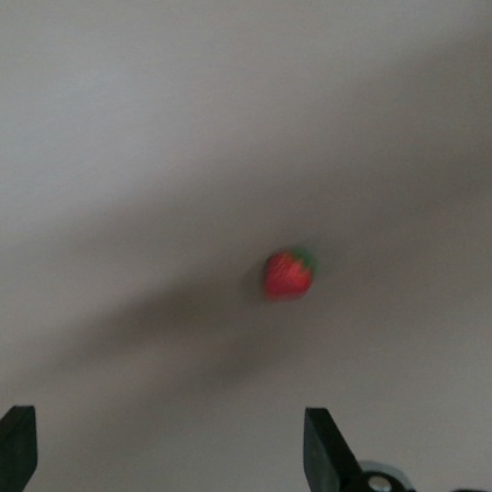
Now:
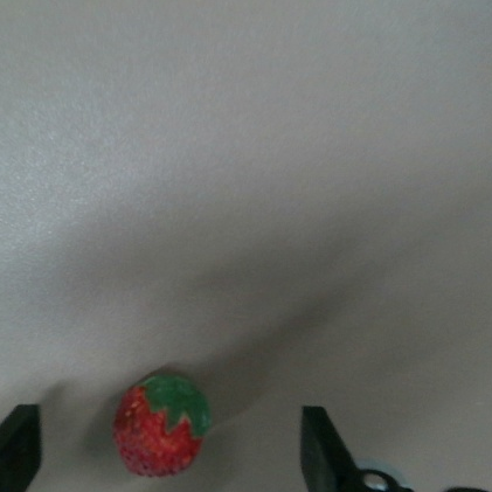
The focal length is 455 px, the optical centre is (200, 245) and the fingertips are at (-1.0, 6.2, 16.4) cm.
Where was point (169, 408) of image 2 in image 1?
[304, 259]
